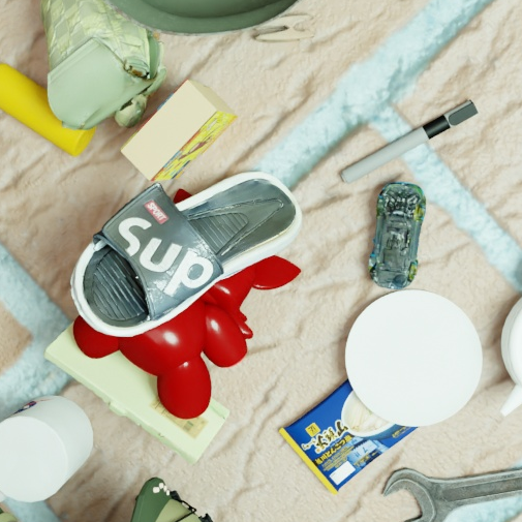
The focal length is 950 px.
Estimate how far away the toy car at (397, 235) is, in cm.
93.2
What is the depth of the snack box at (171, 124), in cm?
91.2
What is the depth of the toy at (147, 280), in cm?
93.8
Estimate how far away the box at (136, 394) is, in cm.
97.4
